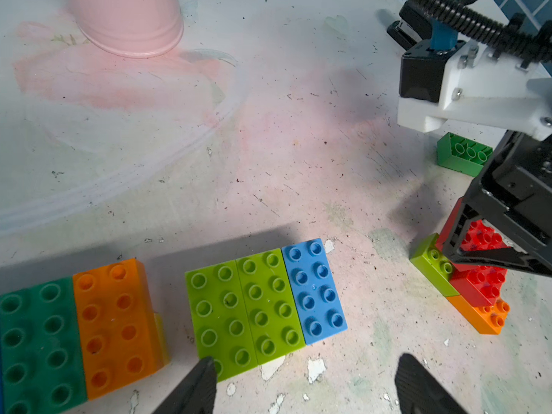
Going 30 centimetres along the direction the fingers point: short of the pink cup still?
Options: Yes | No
No

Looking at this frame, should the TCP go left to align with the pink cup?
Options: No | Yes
Yes

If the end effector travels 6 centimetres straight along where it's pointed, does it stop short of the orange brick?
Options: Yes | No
Yes

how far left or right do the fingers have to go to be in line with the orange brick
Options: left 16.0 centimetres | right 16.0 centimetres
right 16.0 centimetres

